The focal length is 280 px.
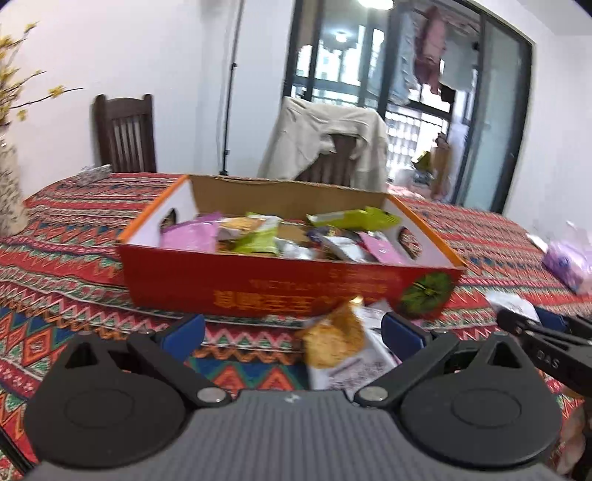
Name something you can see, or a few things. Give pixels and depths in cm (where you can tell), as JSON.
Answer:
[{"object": "vase", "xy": [9, 192]}, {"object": "white packet", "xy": [512, 305], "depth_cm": 19.6}, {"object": "golden snack packet", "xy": [333, 340], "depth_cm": 19.3}, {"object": "red cardboard box", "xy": [258, 288], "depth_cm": 22.5}]

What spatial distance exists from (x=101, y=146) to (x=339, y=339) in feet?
2.88

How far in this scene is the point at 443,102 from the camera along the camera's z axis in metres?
3.09

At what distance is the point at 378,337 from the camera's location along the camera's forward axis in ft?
0.60

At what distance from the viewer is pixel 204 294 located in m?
0.23

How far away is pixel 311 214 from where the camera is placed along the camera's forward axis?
1.434 feet

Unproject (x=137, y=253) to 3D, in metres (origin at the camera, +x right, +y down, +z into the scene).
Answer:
(-0.127, 0.005, 0.201)

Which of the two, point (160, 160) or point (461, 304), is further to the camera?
point (160, 160)

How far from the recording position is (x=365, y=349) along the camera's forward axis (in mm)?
176

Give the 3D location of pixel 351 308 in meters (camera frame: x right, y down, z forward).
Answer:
(0.043, 0.046, 0.199)

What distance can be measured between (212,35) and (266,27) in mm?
365

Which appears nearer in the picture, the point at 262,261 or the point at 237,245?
the point at 262,261

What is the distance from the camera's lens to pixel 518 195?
200.7 cm

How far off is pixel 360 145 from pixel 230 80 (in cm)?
93.3

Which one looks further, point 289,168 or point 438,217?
point 289,168

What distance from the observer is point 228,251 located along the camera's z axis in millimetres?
299

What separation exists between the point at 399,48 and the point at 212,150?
191.4cm

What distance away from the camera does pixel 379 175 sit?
1.14 meters
